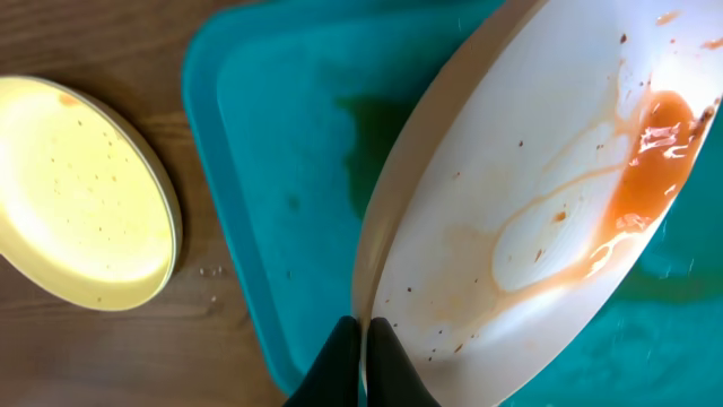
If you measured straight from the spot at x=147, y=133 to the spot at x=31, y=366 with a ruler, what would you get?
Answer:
~38.2 centimeters
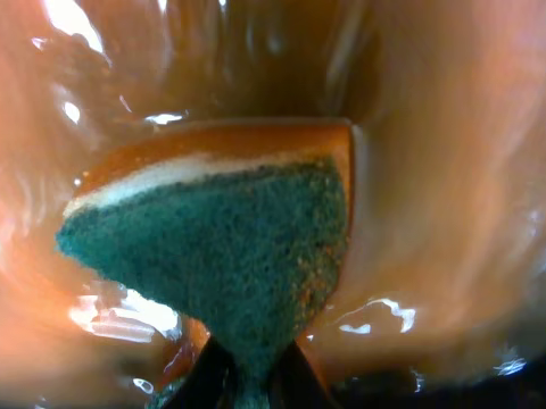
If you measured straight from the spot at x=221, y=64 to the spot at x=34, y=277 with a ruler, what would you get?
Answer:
~7.8 centimeters
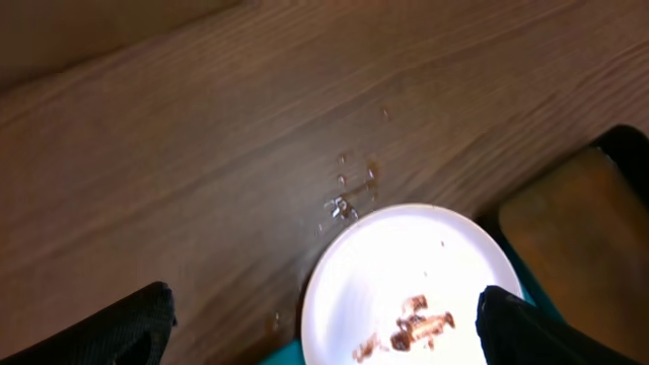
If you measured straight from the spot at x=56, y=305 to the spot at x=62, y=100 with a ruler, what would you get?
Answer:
~18.9 centimeters
